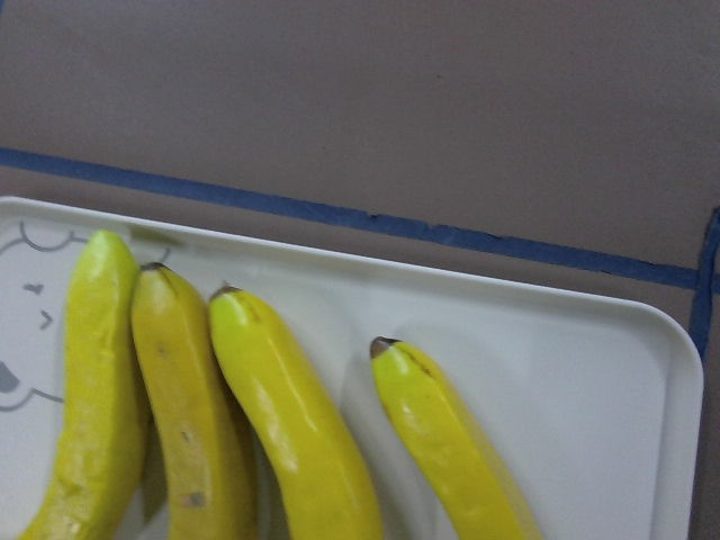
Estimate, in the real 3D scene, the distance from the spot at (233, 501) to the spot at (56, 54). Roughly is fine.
Approx. 10 in
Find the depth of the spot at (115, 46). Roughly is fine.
Approx. 11 in
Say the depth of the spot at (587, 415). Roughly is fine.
Approx. 10 in
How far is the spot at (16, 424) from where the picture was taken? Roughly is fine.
Approx. 11 in
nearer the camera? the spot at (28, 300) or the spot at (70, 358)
The spot at (70, 358)
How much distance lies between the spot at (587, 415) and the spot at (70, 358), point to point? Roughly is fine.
Approx. 10 in
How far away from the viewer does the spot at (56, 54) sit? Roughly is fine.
Approx. 12 in
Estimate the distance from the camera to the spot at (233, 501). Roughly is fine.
Approx. 9 in
